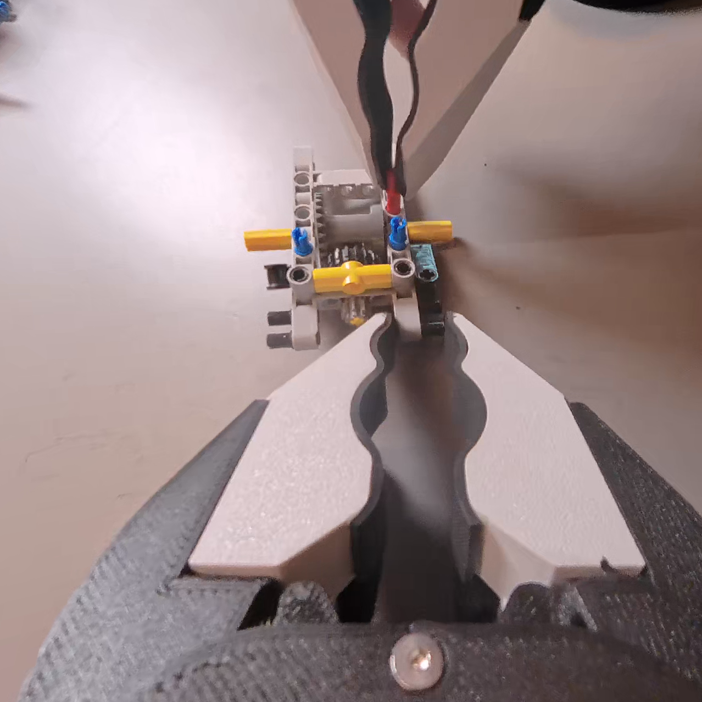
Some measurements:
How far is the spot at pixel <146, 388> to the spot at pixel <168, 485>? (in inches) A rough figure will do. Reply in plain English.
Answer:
Straight-line distance, the spot at pixel <146, 388> to the spot at pixel <168, 485>: 4 in.
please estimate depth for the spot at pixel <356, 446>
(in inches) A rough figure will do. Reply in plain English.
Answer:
The distance between the lens and the spot at pixel <356, 446> is 3 in.
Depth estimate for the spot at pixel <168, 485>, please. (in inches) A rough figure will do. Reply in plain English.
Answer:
Relative to the camera, the spot at pixel <168, 485> sits at a depth of 3 in.
